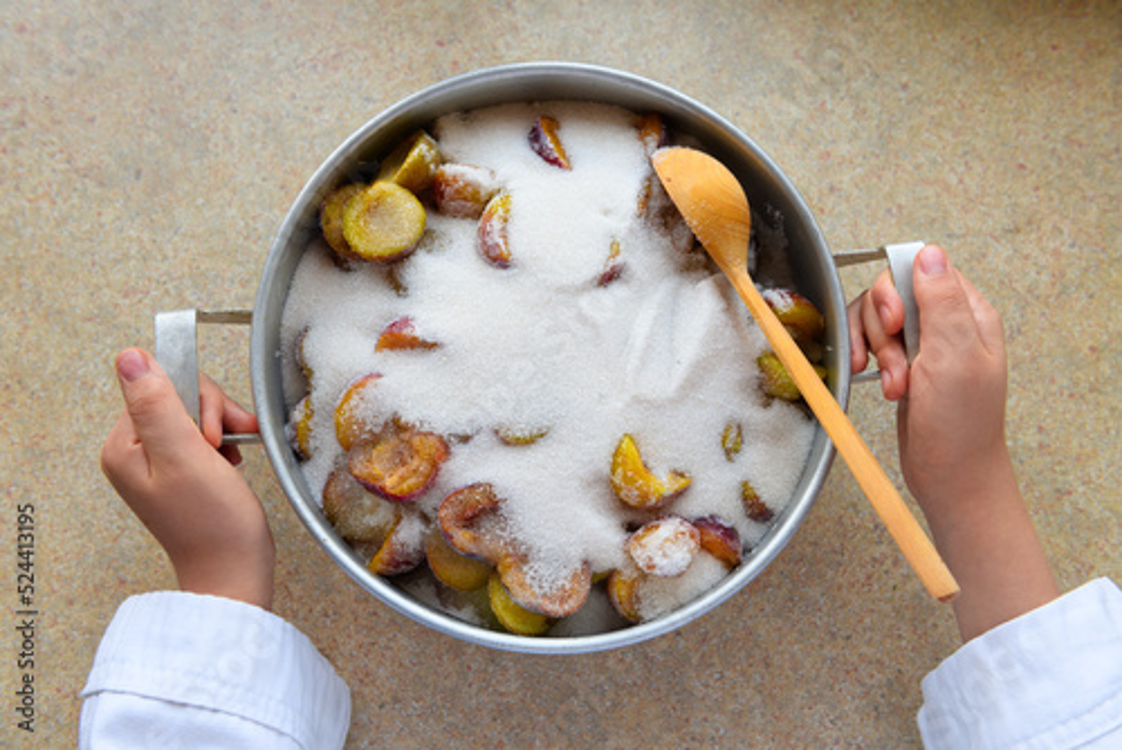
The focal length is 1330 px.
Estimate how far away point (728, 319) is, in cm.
65.7
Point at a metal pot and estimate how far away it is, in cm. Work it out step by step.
Position in the image: (380, 144)
Opposite edges: (178, 373), (871, 252)
Span in pixels = √((871 - 178)² + (373 - 252)²) = 703 px
Physical span ≈ 35.2 cm
Depth = focal length · physical span / span in pixels = 1330 · 35.2 / 703 = 66.6 cm
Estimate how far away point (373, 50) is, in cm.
79.1
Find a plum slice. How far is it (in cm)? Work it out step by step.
Position in the image: (398, 463)
Opposite edges: (351, 472), (447, 452)
Span in pixels = √((447 - 351)² + (472 - 452)²) = 98 px
Physical span ≈ 4.7 cm
Depth = focal length · physical span / span in pixels = 1330 · 4.7 / 98 = 63.8 cm
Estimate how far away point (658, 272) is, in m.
0.662
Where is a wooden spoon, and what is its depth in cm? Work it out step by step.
Position in the image: (730, 252)
Opposite edges: (672, 149), (945, 598)
Span in pixels = √((945 - 672)² + (598 - 149)²) = 525 px
Physical span ≈ 25.4 cm
Depth = focal length · physical span / span in pixels = 1330 · 25.4 / 525 = 64.3 cm
